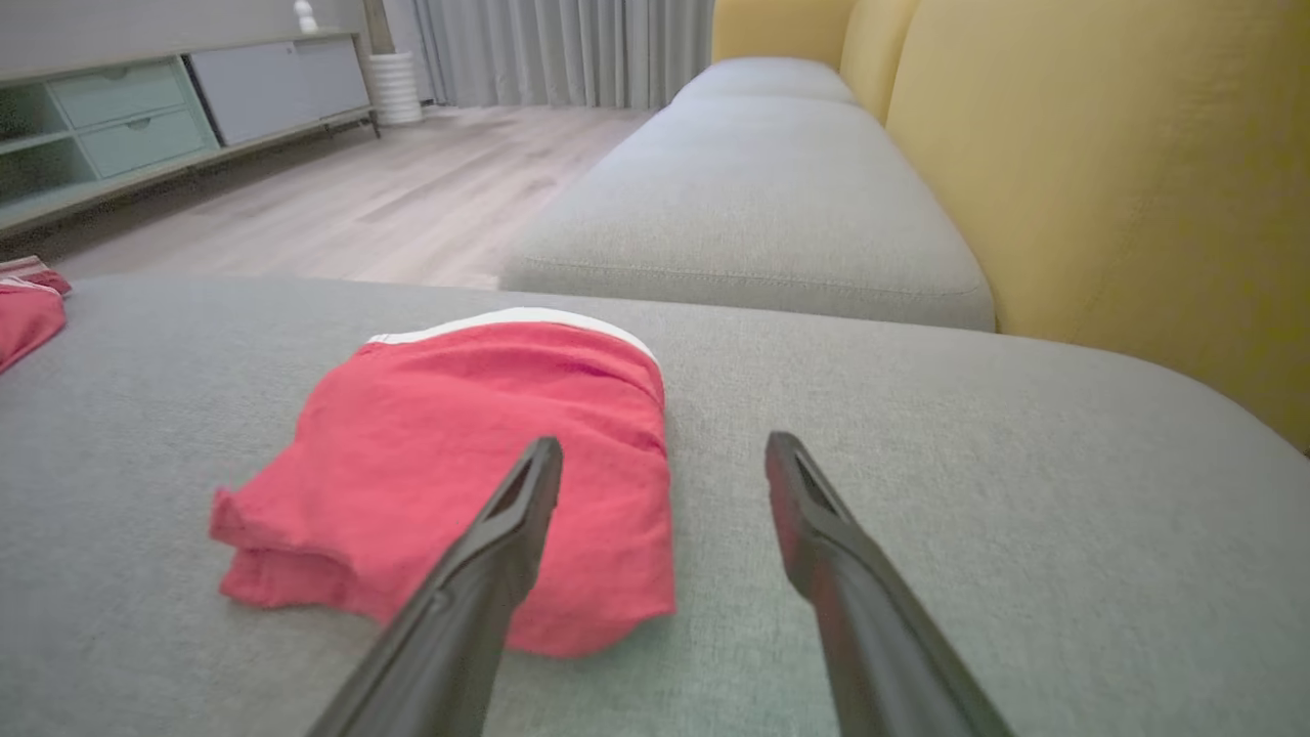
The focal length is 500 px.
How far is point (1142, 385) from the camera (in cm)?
32.6
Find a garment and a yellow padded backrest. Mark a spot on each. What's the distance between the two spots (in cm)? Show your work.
Garment: pixel (425, 416), depth ~ 19.7 cm
Yellow padded backrest: pixel (1098, 121), depth ~ 42.4 cm
Offset in the image plane ~ 54.3 cm
Depth offset = 42.4 - 19.7 = 22.7 cm
Distance = sqrt(offset in the image plane**2 + depth offset**2) = sqrt(54.3**2 + 22.7**2) = 58.9 cm
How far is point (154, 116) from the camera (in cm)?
162.3
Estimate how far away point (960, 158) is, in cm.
72.5
